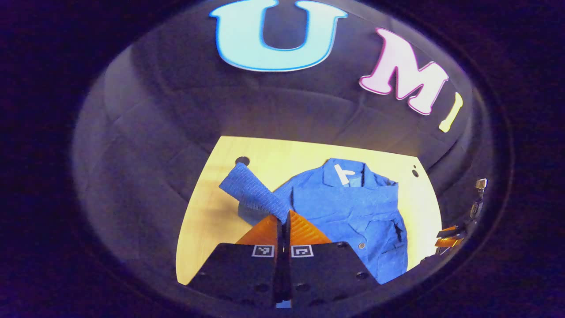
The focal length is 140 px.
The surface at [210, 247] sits 321mm from the camera.
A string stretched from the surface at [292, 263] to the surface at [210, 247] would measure 421mm.
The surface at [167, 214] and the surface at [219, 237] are 365mm apart.
